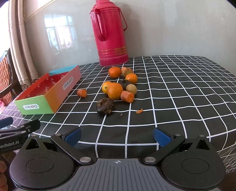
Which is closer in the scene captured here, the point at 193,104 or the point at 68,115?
the point at 193,104

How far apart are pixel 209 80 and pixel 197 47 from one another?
1.268 feet

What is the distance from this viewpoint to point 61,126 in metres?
0.207

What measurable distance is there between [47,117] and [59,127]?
2.75 inches

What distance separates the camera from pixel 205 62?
397 mm

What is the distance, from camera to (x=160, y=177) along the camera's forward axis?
0.134ft

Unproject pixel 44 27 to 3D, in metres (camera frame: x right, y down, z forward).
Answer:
(-0.511, -0.521, 0.514)

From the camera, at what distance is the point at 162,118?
177mm

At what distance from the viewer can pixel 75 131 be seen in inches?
4.34

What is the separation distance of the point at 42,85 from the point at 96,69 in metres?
0.253

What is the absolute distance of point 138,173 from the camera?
0.045 metres

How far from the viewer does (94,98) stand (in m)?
0.272

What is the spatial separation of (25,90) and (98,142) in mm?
343

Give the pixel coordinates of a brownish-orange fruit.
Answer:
(126, 71)

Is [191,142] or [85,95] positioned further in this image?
[85,95]

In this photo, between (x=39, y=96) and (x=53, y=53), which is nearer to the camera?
(x=39, y=96)

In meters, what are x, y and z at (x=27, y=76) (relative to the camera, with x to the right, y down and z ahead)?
(-0.677, -0.188, 0.612)

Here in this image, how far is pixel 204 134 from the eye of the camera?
0.127m
